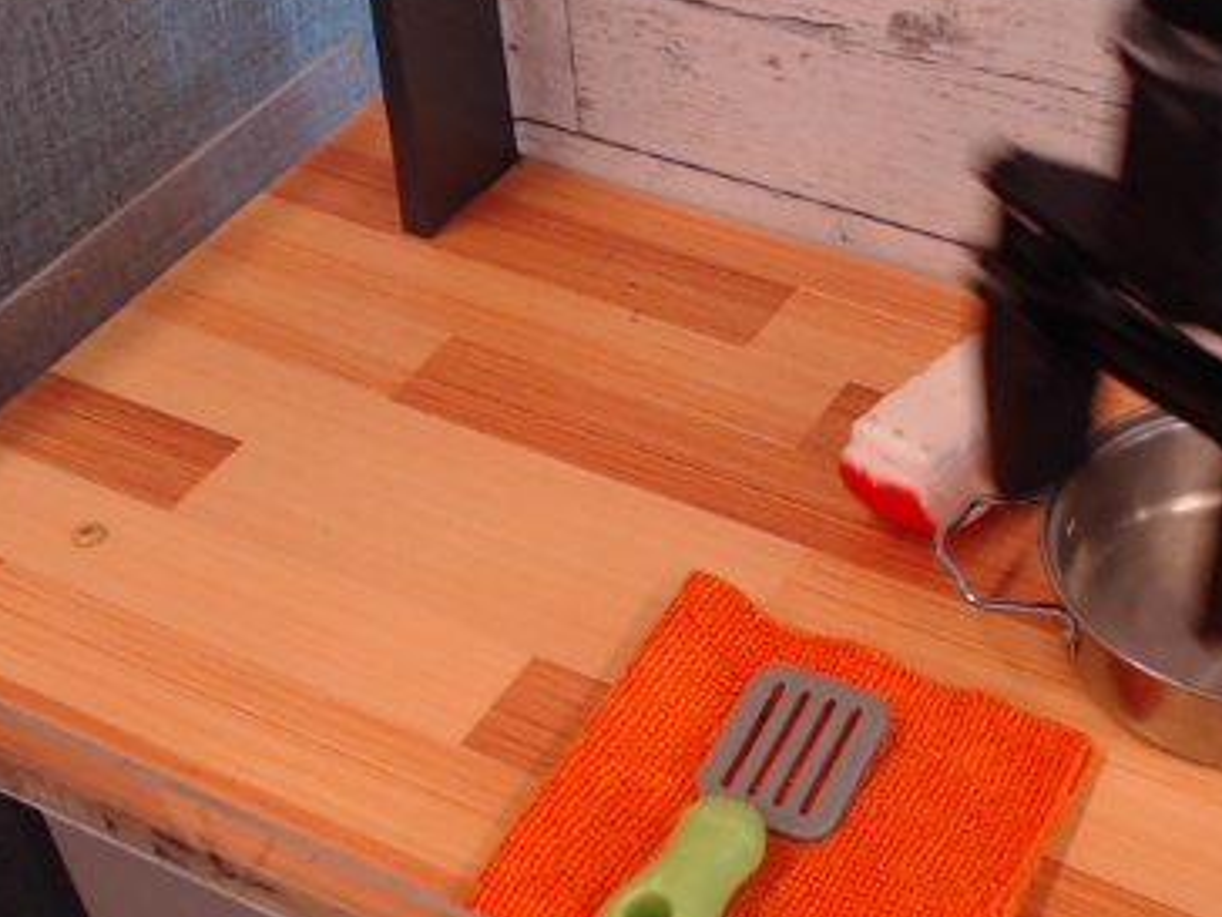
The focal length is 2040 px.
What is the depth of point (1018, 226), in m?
0.407
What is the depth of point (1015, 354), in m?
0.403
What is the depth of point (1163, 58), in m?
0.340
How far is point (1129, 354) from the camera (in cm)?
39.2
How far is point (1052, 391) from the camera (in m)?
0.416
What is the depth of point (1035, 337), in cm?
40.3
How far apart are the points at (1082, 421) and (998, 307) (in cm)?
4.0
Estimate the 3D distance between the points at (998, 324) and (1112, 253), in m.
0.035
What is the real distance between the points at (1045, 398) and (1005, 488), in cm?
2.2
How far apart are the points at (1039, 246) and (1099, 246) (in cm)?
2.3
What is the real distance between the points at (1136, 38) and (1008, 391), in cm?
8.5
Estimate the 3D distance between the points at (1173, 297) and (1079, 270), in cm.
4.3
